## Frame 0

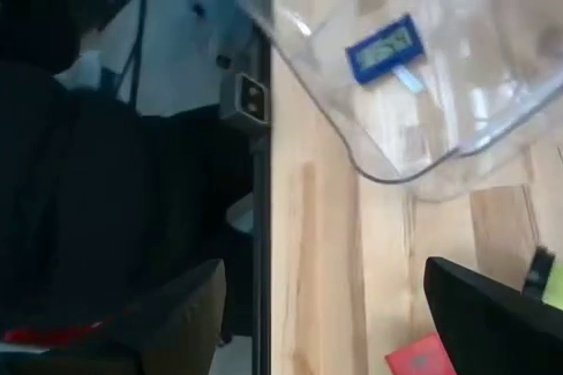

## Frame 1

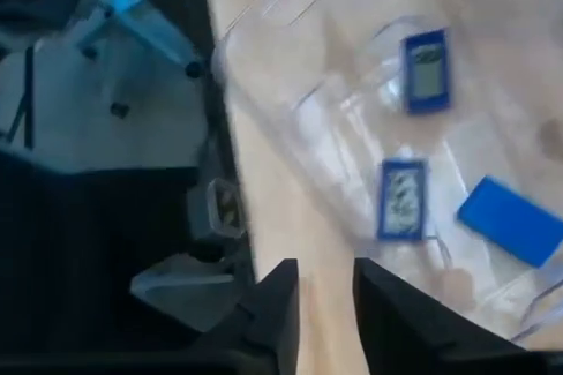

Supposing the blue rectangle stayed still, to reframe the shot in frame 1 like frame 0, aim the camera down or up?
down
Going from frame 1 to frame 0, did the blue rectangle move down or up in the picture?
up
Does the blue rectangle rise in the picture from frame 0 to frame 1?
no
